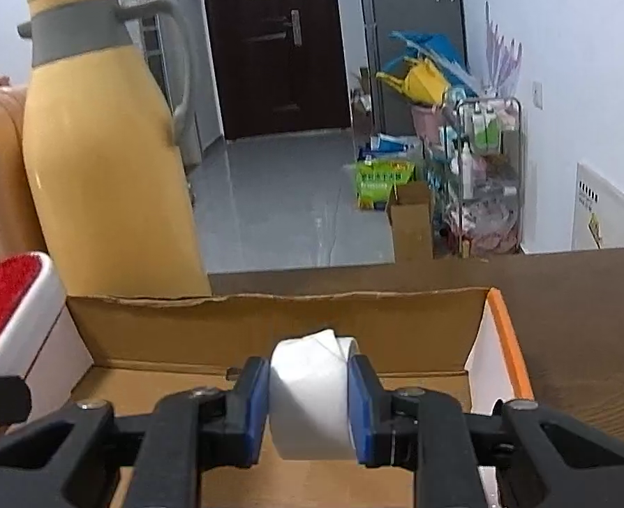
Which is at less depth: point x=601, y=464 or point x=516, y=247? Reply in plain English.
Point x=601, y=464 sits closer.
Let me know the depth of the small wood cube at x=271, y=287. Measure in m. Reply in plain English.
The camera can't see the small wood cube from here.
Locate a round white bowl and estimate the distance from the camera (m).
No round white bowl in view, so I can't say.
Where in the image can you see the white tape roll?
x=310, y=403
